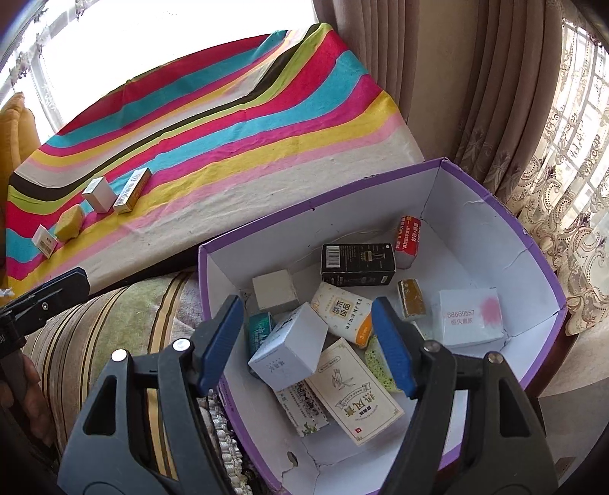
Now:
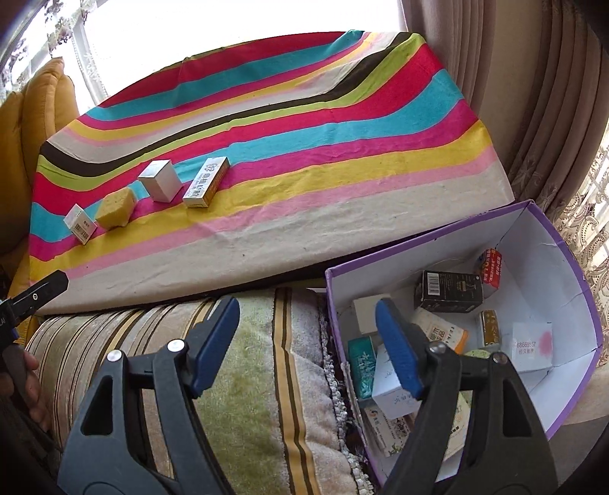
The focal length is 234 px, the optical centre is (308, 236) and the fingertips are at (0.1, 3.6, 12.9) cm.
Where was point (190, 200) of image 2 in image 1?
[118, 208]
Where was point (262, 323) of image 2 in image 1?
[156, 295]
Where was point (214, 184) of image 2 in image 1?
[136, 192]
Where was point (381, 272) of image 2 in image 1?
[268, 250]
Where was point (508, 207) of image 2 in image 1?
[411, 168]
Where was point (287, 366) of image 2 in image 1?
[165, 327]
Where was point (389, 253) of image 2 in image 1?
[257, 226]
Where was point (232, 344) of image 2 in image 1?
[129, 310]
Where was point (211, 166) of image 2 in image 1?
[136, 177]
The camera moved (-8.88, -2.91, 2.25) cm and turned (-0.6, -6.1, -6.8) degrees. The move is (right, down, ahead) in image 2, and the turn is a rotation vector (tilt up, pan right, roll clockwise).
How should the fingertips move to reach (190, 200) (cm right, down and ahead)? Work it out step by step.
Same point in image 1: (118, 208)
Lens distortion: too large to triangulate
Estimated depth ≈ 23.7 cm
Right of the camera ≈ -13.3 cm
Down from the camera ≈ -4.0 cm
From the fingertips = (right, down, depth) - fingertips = (-13.3, -4.0, 23.7) - (0.1, 3.6, 12.9) = (-13.4, -7.6, 10.8) cm
Between the fingers? no
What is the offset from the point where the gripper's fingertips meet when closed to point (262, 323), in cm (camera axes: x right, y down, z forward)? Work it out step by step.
Same point in image 1: (156, 295)
Lens distortion: too large to triangulate
Estimated depth ≈ 16.6 cm
Right of the camera ≈ -3.5 cm
Down from the camera ≈ 6.6 cm
From the fingertips = (right, down, depth) - fingertips = (-3.5, 6.6, 16.6) - (0.1, 3.6, 12.9) = (-3.6, 3.0, 3.7) cm
Between the fingers? no
